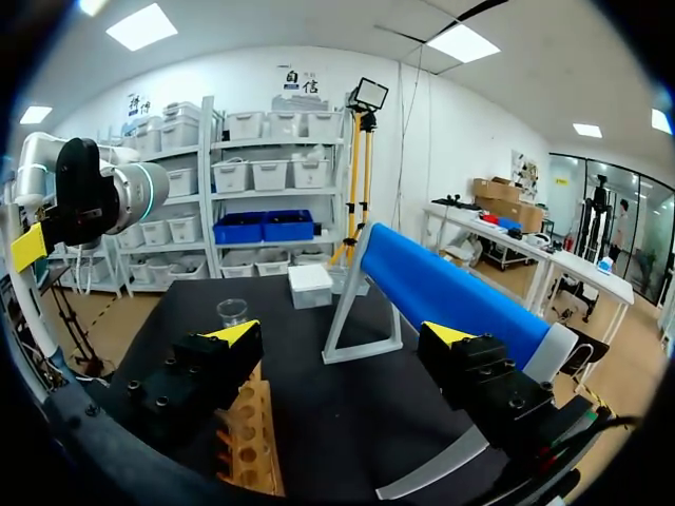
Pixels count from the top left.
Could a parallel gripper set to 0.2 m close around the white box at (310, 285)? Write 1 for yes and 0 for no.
1
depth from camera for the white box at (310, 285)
Depth: 54.9 cm.
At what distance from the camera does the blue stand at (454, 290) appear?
It's 15.9 cm away.
